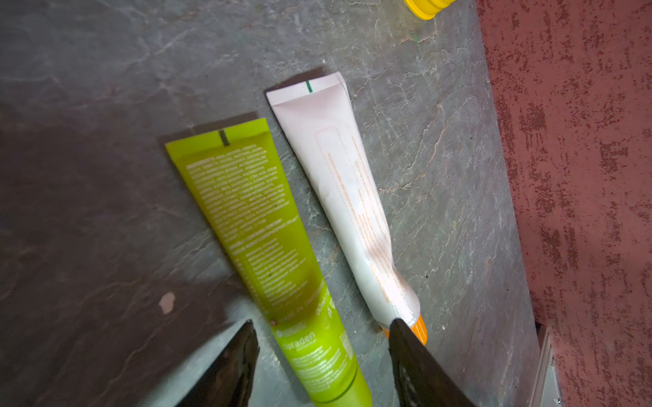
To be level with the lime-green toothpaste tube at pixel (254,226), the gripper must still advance 2.0 centimeters.
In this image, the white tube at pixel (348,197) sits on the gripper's right.
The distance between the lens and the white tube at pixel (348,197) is 12.9 centimeters.
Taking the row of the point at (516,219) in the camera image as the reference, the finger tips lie below it.
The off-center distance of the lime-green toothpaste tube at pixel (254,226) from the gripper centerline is 2.9 centimeters left.
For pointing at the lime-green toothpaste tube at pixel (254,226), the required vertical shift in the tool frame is up.
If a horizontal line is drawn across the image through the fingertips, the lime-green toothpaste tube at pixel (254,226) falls above it.
